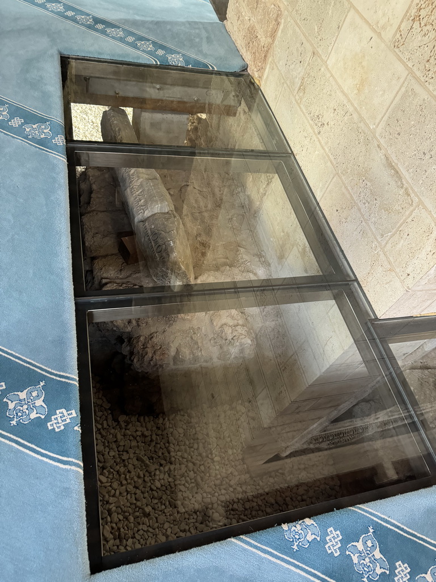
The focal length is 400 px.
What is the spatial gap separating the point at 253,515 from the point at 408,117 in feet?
3.53

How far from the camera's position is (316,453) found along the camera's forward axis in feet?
3.31

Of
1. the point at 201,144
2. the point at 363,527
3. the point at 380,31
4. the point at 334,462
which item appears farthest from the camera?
the point at 201,144

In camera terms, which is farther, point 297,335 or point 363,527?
point 297,335

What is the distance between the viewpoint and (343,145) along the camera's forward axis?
1.37 meters

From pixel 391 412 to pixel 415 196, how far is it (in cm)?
59

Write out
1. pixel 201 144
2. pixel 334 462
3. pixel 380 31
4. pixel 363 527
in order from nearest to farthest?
pixel 363 527 < pixel 334 462 < pixel 380 31 < pixel 201 144

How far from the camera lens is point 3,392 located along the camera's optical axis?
85 cm

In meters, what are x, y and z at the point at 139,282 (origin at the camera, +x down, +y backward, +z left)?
(-0.03, -1.19, 0.23)

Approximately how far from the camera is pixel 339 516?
0.83 meters

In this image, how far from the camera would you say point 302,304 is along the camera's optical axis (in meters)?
1.35

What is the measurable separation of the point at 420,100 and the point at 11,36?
67.1 inches

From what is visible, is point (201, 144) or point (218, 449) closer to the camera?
point (218, 449)

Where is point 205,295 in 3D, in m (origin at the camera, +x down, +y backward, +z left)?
(0.01, -1.21, 0.04)

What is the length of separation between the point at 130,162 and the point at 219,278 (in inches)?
23.7

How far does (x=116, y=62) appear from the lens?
73.6 inches

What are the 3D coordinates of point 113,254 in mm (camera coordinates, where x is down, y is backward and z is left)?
(-113, -1226, 323)

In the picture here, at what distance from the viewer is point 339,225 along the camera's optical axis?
142 cm

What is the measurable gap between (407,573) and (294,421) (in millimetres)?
417

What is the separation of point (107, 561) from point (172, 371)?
0.47 metres

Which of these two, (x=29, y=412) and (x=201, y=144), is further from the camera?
(x=201, y=144)

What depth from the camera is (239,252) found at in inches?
56.9

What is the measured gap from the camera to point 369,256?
1.28m
